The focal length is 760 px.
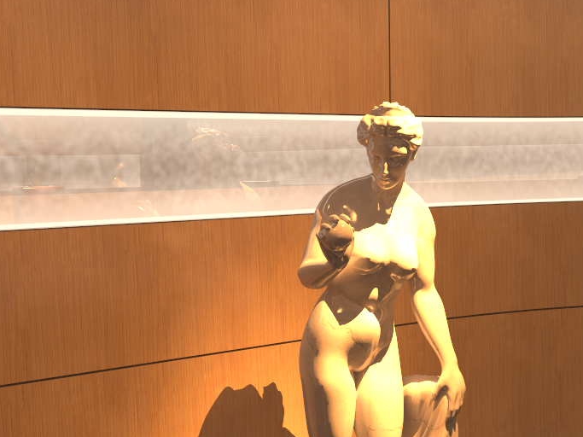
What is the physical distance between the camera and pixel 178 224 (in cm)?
279

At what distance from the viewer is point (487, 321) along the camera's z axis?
11.7 ft

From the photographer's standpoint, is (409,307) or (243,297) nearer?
(243,297)

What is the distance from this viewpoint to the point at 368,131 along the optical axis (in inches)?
93.6

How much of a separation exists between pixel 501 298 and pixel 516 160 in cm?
65

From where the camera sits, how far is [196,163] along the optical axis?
2821 millimetres

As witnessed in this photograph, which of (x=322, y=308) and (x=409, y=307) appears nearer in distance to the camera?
(x=322, y=308)

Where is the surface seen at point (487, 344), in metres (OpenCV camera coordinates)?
(0.92, 0.59, 3.57)

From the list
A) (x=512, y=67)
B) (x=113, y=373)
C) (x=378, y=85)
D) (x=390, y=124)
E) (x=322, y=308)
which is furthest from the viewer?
(x=512, y=67)

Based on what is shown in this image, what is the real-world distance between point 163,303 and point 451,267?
1.39 meters

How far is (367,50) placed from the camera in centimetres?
319

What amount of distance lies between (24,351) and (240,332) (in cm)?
81

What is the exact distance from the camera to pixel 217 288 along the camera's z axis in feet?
9.46

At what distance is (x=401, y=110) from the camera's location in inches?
92.7

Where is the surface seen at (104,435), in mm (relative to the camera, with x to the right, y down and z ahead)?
(-666, 774, 2679)

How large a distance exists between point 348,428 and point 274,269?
75 cm

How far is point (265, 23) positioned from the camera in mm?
2936

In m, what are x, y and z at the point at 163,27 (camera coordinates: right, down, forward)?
(-0.46, -0.69, 2.73)

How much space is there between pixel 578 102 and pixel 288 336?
1.82 metres

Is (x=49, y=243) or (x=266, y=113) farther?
(x=266, y=113)

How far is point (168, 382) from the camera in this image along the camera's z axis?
280cm

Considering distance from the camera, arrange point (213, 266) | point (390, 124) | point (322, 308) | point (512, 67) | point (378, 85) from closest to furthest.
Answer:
point (390, 124) < point (322, 308) < point (213, 266) < point (378, 85) < point (512, 67)

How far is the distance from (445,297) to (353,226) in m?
1.18
